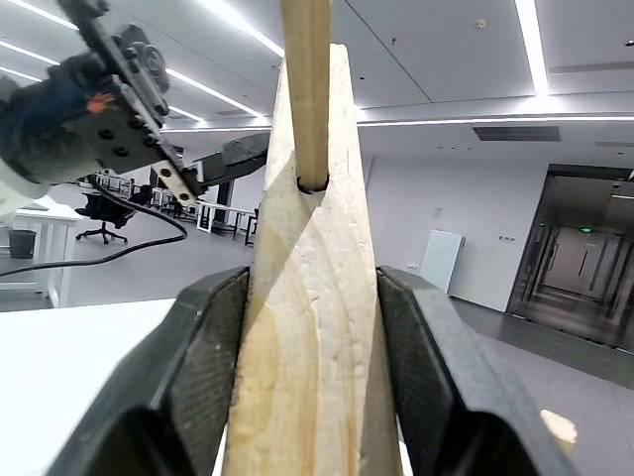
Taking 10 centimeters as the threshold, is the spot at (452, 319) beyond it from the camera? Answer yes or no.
no
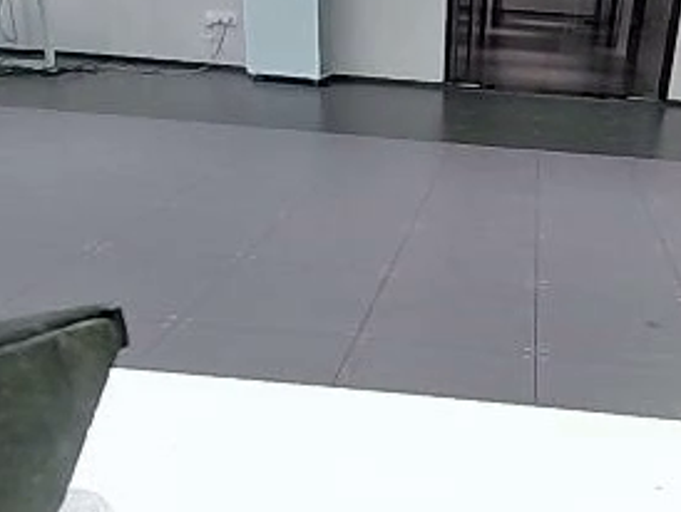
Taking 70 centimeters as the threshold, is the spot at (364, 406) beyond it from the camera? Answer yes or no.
no
